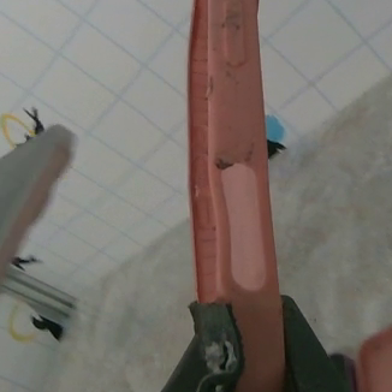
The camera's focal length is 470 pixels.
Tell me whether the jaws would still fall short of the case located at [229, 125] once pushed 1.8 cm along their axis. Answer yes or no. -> no
